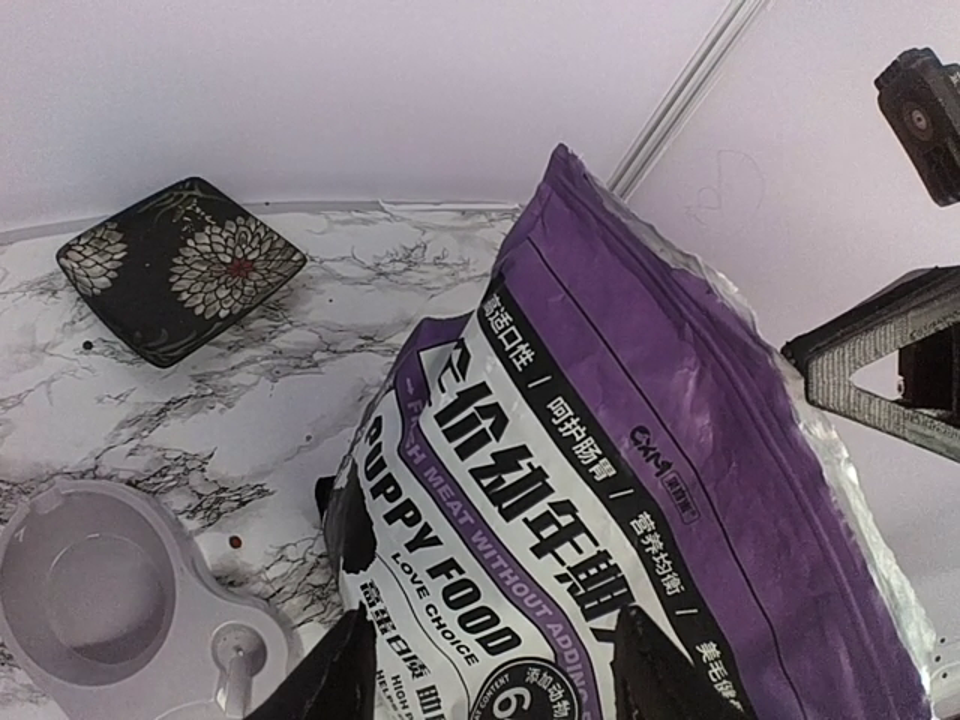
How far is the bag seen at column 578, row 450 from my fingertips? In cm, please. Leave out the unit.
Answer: 9.9
